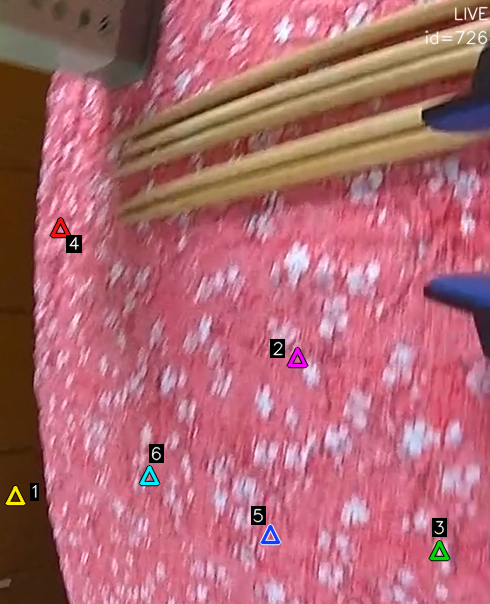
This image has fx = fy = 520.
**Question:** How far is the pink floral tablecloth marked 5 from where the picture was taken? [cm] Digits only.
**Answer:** 19.7

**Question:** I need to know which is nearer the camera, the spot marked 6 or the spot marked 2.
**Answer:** spot marked 2

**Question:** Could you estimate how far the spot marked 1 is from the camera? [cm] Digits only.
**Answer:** 124.7

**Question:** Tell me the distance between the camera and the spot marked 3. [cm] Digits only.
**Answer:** 14.2

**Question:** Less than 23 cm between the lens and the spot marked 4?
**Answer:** No.

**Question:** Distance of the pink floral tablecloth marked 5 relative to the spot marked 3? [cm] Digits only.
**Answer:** 7.5

